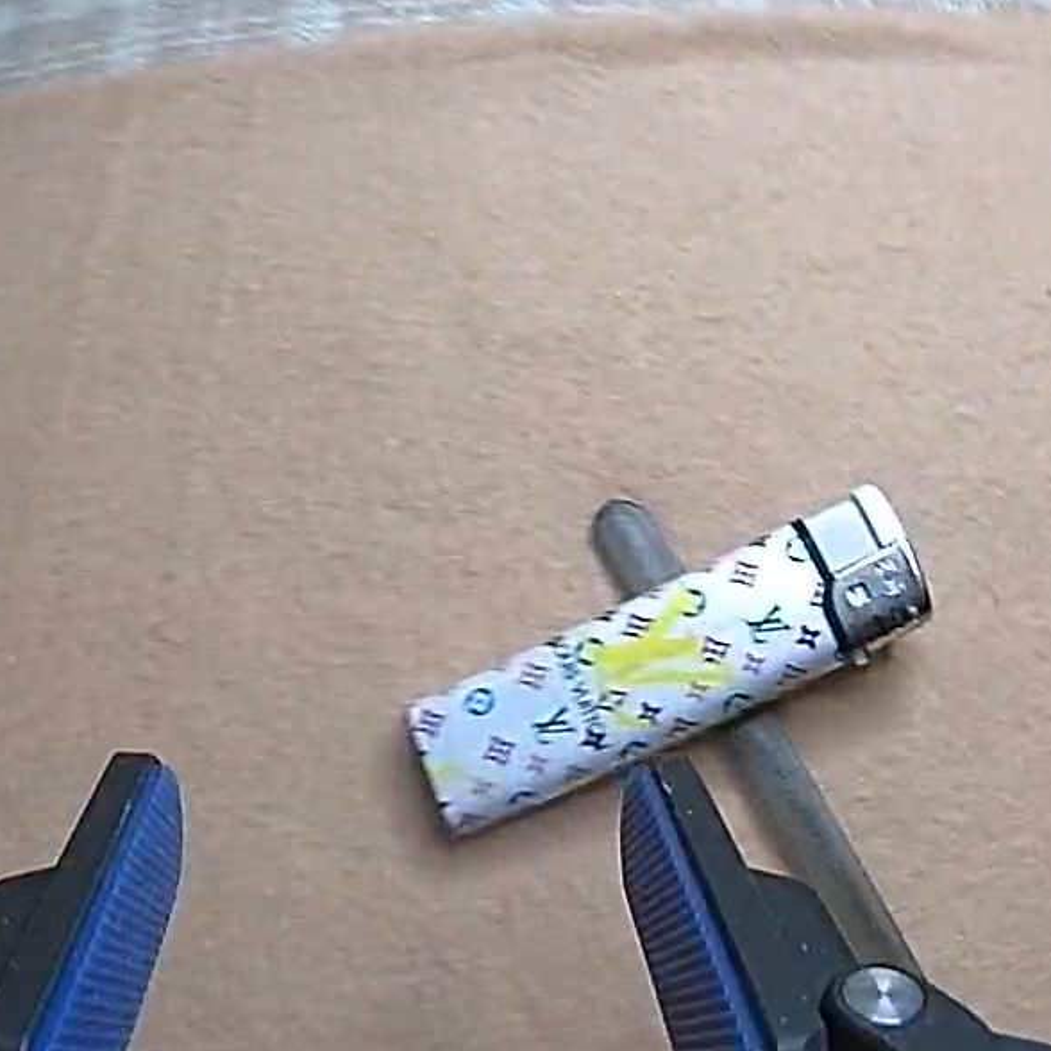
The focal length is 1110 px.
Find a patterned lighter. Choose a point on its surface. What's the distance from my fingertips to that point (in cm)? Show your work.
Where the fingertips would meet: at (405, 800), depth ≈ 12.9 cm
Patterned lighter: at (823, 590), depth ≈ 15.5 cm
Forward = object depth - fingertip depth = 15.5 - 12.9 = 2.6 cm
Right of the fingertips ≈ 6.2 cm
Down from the fingertips ≈ -2.3 cm
Total distance = sqrt(forward^2 + right^2 + down^2) = sqrt(2.6^2 + 6.2^2 + (-2.3)^2) = 7.1 cm
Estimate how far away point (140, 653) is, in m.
0.197
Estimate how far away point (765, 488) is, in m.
0.177
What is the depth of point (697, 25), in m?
0.210
